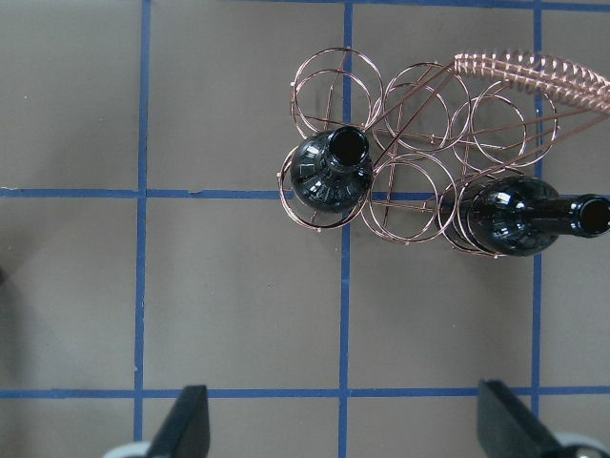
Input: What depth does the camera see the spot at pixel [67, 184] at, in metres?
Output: Roughly 0.519 metres.
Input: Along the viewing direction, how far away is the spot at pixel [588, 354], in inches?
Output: 21.4 inches.
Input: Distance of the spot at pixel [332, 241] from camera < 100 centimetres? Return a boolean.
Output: true
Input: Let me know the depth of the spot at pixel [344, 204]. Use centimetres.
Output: I'd estimate 37.5 centimetres.
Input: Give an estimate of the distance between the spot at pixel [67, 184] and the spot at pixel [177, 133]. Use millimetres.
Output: They're about 143 millimetres apart.
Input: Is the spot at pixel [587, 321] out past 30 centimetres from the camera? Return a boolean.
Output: true
